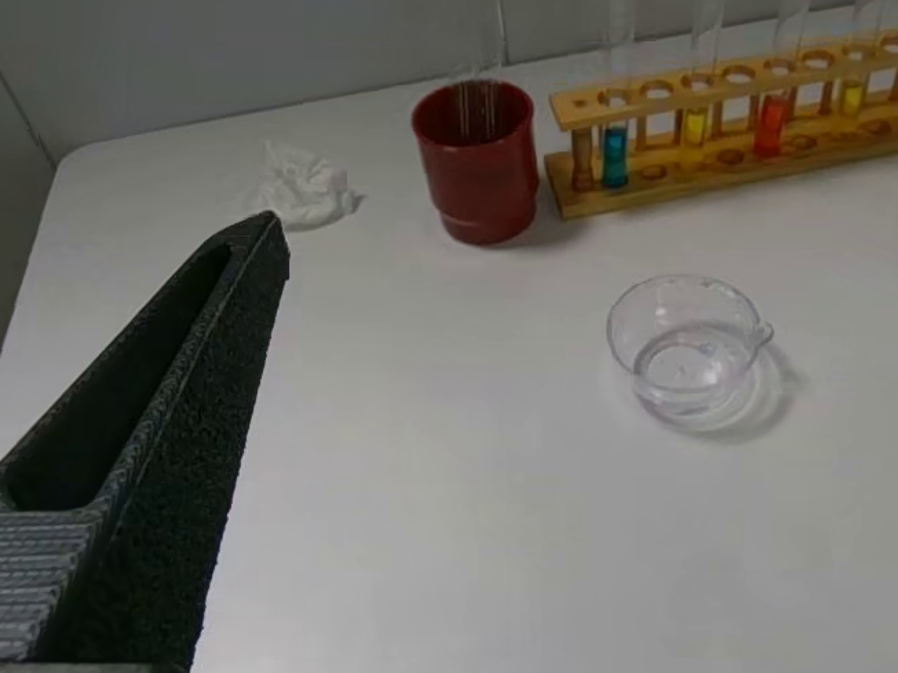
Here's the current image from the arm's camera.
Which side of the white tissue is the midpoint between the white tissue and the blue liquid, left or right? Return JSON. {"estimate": "right"}
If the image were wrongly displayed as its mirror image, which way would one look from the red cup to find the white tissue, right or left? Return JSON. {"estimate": "right"}
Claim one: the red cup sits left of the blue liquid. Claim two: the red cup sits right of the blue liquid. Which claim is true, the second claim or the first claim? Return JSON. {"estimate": "the first claim"}
